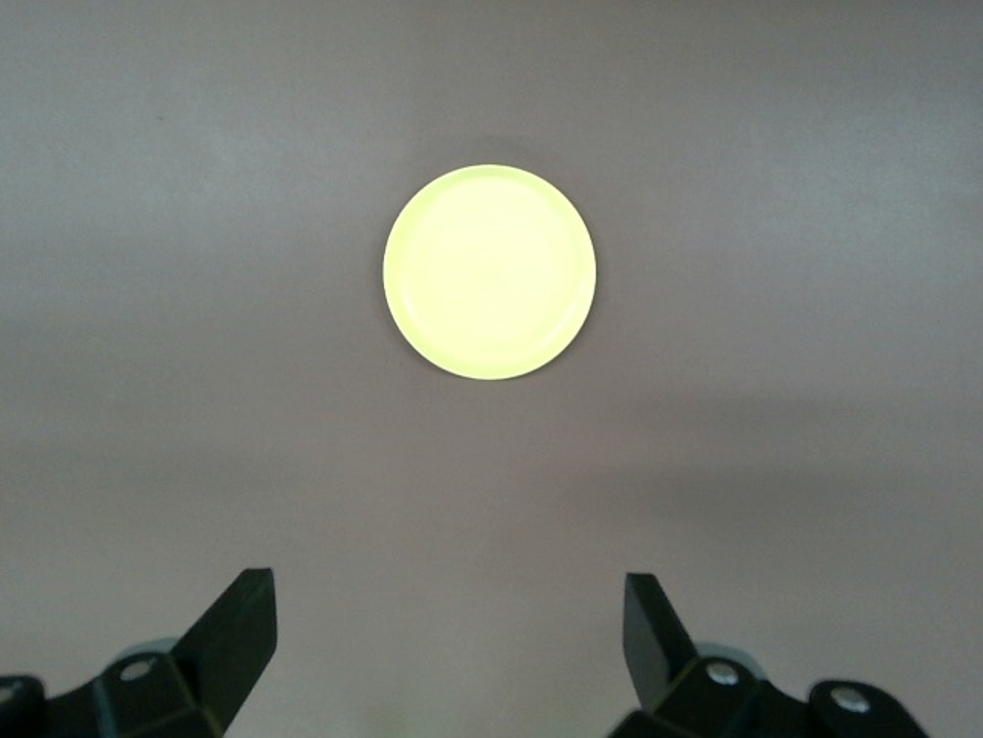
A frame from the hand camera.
The estimated width of the yellow plate is 18.3 cm.
